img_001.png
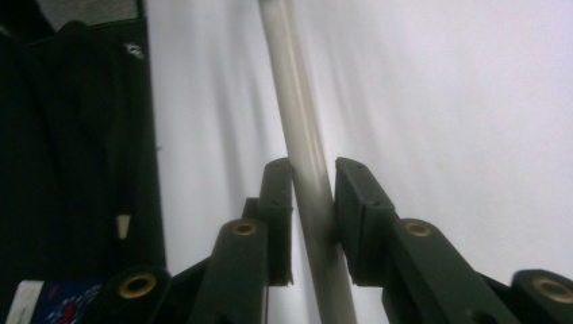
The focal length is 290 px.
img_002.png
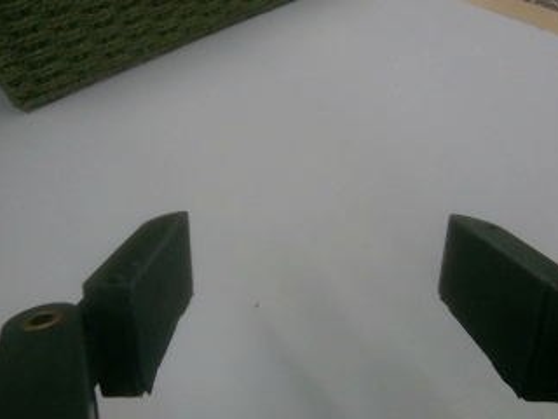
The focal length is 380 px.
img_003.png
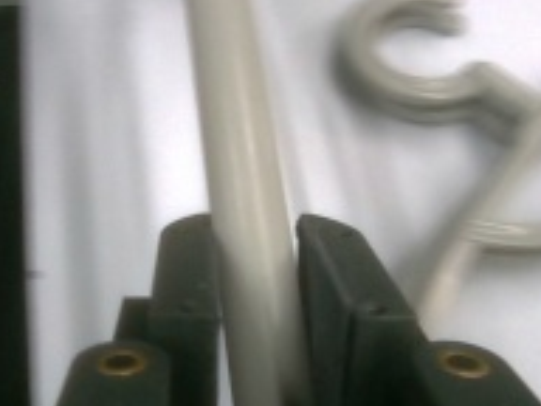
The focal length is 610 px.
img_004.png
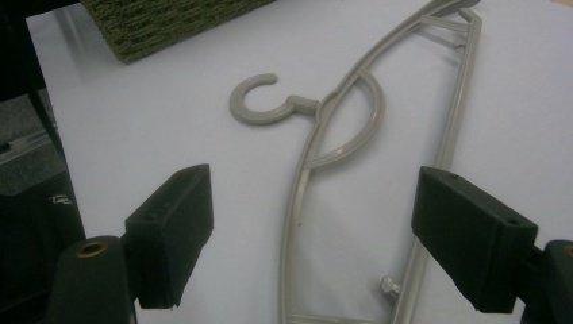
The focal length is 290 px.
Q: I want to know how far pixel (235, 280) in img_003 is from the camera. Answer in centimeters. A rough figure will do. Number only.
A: 10
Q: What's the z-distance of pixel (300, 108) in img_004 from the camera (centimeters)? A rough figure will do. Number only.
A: 25
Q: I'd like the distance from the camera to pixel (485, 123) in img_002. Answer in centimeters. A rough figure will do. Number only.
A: 27
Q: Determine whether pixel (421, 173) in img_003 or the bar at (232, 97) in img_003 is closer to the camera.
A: bar at (232, 97) in img_003
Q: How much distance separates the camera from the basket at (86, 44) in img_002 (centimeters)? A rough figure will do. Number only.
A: 31
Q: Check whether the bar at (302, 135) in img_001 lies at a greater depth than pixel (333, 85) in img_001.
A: No.
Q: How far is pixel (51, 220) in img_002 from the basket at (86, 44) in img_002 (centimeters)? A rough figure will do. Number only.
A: 16
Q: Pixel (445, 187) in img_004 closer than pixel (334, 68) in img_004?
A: Yes.
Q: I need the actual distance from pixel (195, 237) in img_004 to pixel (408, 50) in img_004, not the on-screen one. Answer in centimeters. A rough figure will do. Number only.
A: 28
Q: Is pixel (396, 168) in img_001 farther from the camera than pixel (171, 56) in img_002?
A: No.
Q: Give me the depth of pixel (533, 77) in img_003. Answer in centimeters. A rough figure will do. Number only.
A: 28
